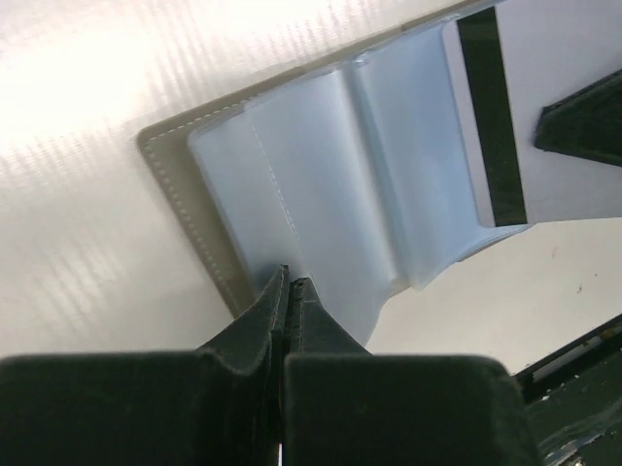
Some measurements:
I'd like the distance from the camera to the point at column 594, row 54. ~121 millimeters.
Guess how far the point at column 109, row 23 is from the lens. ~112 millimeters.
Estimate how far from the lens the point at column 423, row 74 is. ~140 millimeters.
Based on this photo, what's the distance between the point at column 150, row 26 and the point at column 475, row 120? ~119 millimeters.
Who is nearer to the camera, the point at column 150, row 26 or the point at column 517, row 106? The point at column 150, row 26.
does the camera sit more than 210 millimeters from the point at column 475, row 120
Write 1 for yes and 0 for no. 0
